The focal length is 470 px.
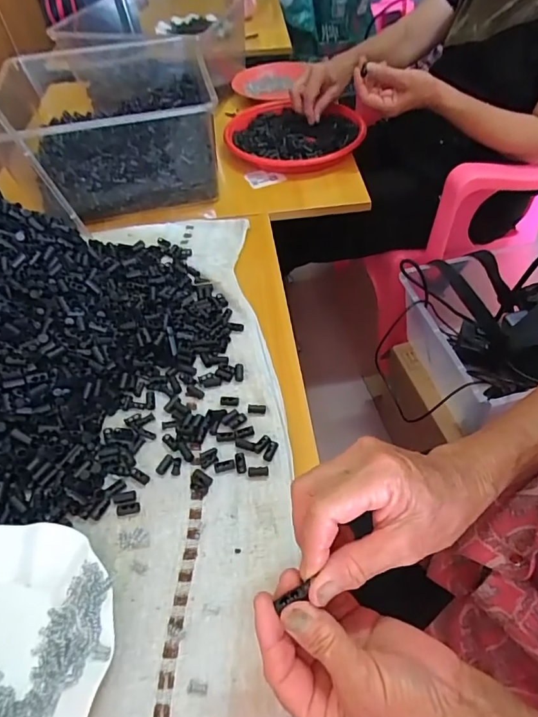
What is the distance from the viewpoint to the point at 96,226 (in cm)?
71.4

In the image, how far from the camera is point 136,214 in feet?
2.355

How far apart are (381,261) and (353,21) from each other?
1.292 metres

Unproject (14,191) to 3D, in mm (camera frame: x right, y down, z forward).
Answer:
(-338, -224, 674)

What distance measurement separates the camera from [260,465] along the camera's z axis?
1.428ft

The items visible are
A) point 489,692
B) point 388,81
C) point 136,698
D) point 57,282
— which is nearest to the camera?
point 489,692

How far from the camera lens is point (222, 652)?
1.122 ft

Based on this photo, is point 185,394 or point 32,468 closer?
point 32,468

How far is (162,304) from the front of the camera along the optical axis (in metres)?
0.560

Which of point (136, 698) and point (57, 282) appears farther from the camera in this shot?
point (57, 282)

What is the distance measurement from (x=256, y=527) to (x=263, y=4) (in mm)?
1818

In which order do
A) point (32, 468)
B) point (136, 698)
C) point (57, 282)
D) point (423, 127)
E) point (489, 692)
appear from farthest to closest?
point (423, 127) > point (57, 282) > point (32, 468) > point (136, 698) > point (489, 692)

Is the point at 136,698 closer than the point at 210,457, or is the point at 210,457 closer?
the point at 136,698

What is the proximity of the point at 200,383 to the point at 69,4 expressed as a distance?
0.987 meters

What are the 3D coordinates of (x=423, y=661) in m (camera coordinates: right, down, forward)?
(0.090, 0.176, 0.259)

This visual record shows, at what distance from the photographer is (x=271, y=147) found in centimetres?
78.6

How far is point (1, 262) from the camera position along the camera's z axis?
0.526m

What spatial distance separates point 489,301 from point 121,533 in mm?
741

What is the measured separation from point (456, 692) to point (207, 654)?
0.180 m

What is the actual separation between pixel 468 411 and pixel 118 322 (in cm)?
52.9

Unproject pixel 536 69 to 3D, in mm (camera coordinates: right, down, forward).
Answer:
(413, -446, 686)

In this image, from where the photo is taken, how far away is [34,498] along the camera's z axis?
1.420 ft

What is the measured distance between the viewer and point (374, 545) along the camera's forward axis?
266 mm
